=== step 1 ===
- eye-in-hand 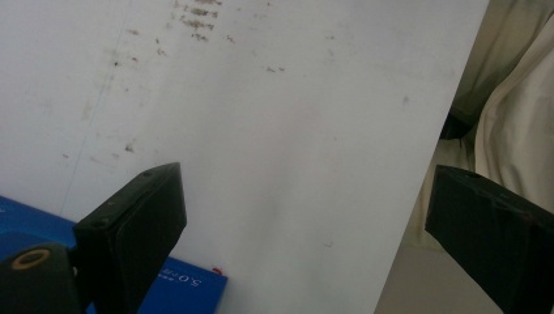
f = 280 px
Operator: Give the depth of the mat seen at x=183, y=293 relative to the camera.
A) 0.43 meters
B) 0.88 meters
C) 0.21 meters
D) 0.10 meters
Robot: C
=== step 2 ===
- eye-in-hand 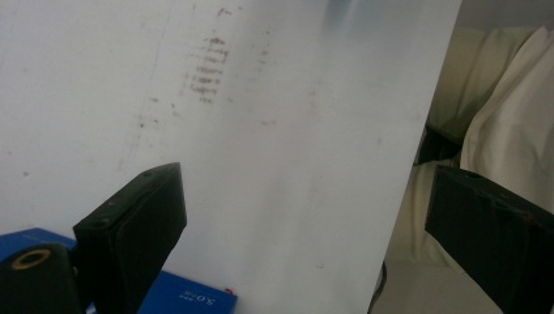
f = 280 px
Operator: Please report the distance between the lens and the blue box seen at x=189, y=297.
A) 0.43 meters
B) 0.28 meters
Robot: B
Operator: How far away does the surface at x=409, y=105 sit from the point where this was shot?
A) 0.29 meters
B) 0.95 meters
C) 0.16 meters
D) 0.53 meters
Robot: A
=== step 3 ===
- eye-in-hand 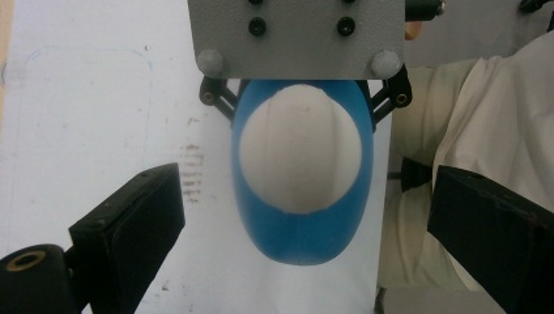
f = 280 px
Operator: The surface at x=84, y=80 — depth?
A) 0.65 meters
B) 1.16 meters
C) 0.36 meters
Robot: C
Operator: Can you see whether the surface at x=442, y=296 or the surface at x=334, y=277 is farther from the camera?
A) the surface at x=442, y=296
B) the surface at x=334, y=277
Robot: A
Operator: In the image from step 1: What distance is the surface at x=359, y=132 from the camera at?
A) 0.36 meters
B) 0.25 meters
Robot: B
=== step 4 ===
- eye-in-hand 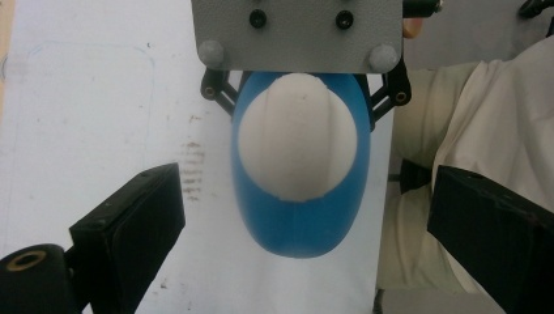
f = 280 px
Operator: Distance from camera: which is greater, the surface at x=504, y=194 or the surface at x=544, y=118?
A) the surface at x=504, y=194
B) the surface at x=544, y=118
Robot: B
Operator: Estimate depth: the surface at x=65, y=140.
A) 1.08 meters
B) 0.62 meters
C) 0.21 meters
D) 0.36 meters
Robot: D
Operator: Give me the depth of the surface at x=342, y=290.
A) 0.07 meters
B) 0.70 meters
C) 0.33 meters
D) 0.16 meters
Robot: C
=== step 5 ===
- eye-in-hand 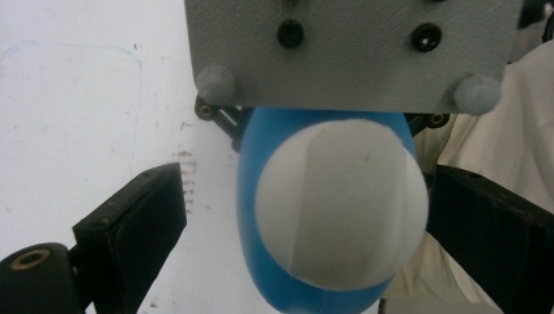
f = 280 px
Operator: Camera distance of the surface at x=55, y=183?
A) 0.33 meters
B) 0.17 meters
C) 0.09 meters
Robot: A
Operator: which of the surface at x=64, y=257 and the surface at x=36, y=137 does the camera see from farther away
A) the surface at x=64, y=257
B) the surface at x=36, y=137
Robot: B
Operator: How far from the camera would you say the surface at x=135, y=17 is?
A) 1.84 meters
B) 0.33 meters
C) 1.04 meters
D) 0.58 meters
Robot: B
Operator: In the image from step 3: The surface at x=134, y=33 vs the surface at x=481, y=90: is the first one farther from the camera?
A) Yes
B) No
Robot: B
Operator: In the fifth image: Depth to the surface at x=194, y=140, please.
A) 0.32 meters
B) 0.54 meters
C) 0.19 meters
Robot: A
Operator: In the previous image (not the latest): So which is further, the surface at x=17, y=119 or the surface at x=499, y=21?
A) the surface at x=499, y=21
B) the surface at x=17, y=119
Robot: A
